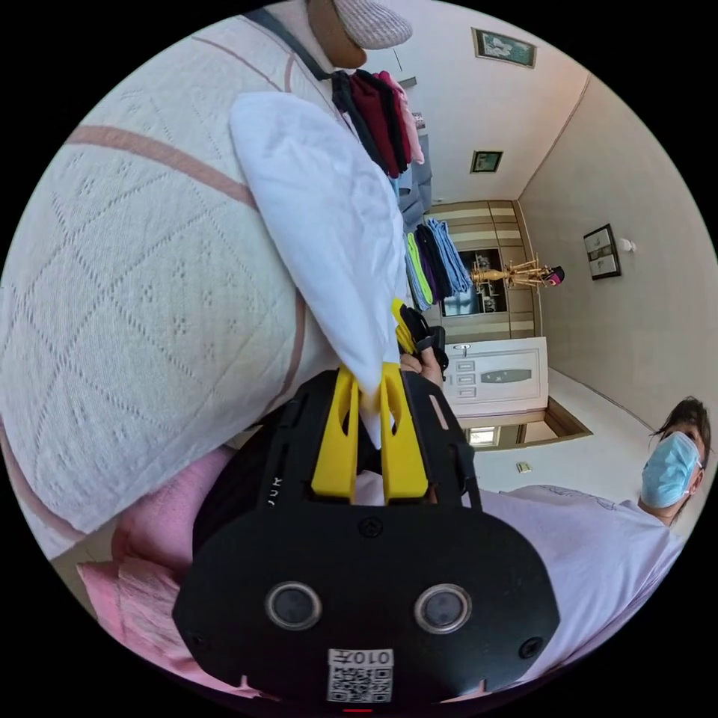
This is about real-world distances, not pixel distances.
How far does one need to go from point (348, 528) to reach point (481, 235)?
431.0 cm

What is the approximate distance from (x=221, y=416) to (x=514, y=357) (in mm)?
2649

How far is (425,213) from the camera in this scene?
315.1cm

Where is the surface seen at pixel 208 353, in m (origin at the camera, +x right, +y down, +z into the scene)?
(-0.068, -0.006, 0.080)

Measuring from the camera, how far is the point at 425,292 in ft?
2.996

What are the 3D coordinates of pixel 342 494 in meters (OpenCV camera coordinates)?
(-0.006, 0.042, 0.061)

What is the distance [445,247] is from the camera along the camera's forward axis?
2.675ft

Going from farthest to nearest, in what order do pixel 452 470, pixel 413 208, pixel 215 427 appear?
1. pixel 413 208
2. pixel 215 427
3. pixel 452 470

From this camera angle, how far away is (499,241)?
2858 mm

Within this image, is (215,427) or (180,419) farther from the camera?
(215,427)

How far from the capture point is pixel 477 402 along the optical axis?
7.275 feet

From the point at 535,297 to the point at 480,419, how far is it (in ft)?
8.116

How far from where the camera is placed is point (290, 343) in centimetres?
13.5

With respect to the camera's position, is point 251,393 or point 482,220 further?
point 482,220

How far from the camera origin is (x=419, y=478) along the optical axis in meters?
0.064

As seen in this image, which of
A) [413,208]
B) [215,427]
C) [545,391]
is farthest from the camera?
[413,208]

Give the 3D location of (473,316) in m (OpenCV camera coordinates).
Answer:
(2.003, -0.887, 3.402)

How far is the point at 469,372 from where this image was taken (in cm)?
222.6

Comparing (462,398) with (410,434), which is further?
(462,398)

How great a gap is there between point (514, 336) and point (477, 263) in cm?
145.6

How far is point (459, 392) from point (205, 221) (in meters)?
2.548

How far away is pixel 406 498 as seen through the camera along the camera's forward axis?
6.0cm

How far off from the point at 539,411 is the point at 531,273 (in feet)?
5.286
